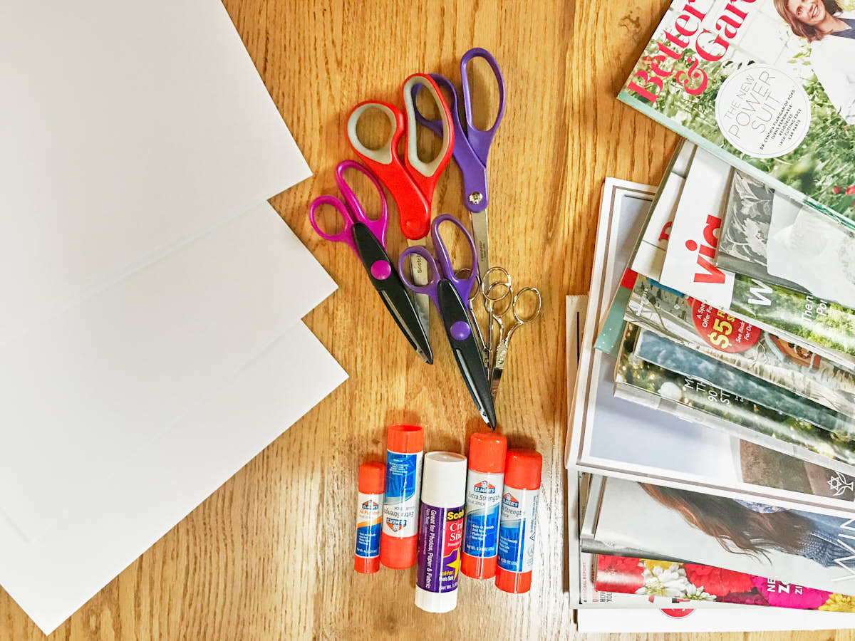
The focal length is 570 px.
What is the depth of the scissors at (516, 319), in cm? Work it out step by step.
Edge pixels: (538, 289), (489, 384)
Physical span across the view ~ 12.1 cm
Apparent span = sqrt((538 - 489)**2 + (384 - 289)**2) = 107 px
Depth = focal length * physical span / apparent span = 570 * 12.1 / 107 = 64.5 cm
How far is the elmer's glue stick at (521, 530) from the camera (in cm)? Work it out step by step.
Edge pixels: (525, 449), (512, 593)
Physical span across the view ~ 16.4 cm
Apparent span = sqrt((525 - 512)**2 + (593 - 449)**2) = 145 px
Depth = focal length * physical span / apparent span = 570 * 16.4 / 145 = 64.5 cm
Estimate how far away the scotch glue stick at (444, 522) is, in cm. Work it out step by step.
Edge pixels: (445, 452), (436, 612)
Physical span across the view ~ 18.3 cm
Apparent span = sqrt((445 - 436)**2 + (612 - 452)**2) = 160 px
Depth = focal length * physical span / apparent span = 570 * 18.3 / 160 = 65.2 cm
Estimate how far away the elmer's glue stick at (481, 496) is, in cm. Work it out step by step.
Edge pixels: (489, 432), (476, 579)
Physical span across the view ~ 16.7 cm
Apparent span = sqrt((489 - 476)**2 + (579 - 432)**2) = 148 px
Depth = focal length * physical span / apparent span = 570 * 16.7 / 148 = 64.3 cm
